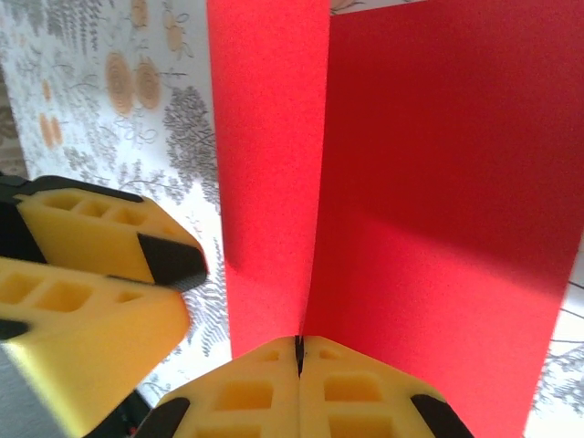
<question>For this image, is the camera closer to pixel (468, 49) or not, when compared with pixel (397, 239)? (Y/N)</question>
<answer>Y</answer>
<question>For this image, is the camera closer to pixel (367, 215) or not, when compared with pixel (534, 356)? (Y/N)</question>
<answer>N</answer>
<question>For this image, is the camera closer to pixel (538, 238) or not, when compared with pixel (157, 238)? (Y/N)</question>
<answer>Y</answer>
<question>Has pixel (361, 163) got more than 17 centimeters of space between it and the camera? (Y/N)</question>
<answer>N</answer>
